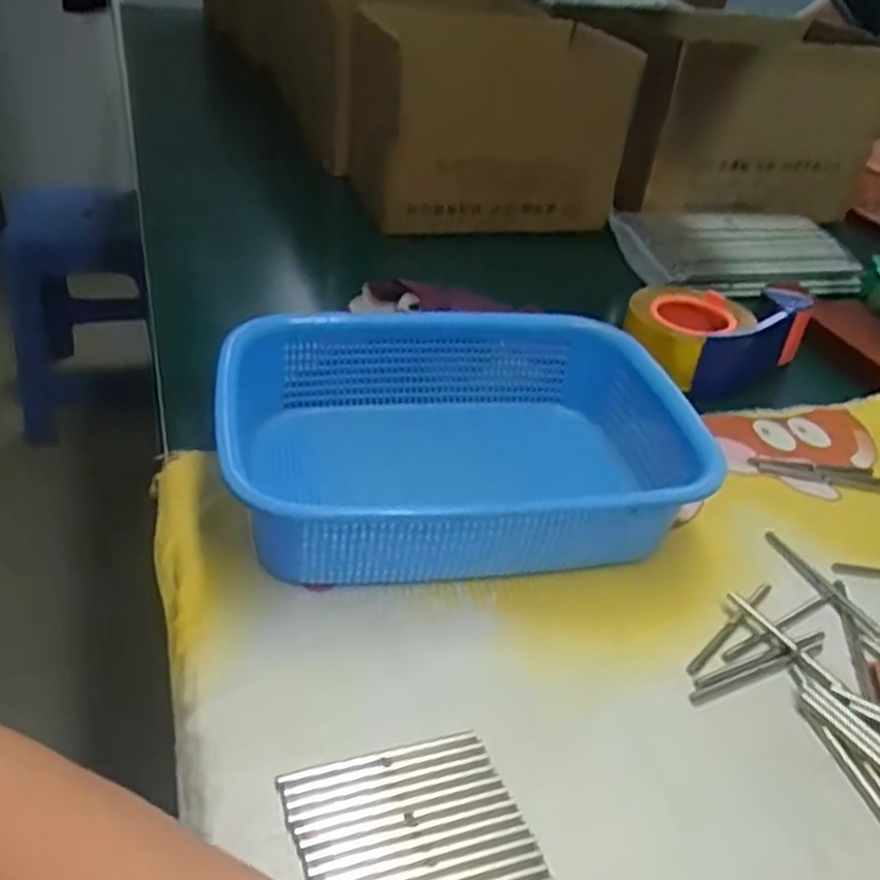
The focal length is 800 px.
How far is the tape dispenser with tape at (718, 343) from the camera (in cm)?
68.4
